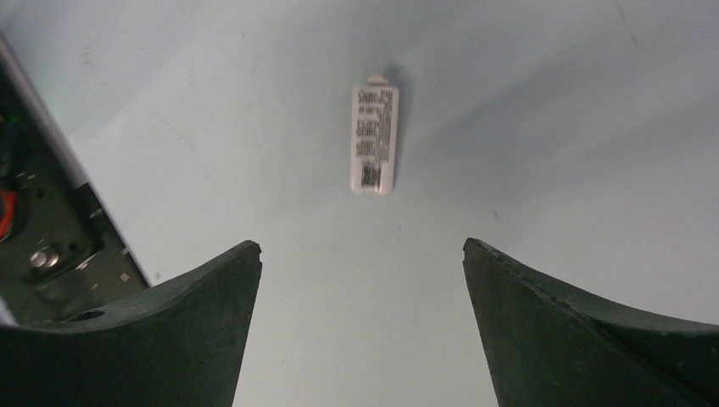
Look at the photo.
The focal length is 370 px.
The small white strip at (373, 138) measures 1.0 in across.
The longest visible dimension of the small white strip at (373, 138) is 2.4 in.
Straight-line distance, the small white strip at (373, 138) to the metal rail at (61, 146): 8.2 in.
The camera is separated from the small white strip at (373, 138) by 7.8 in.
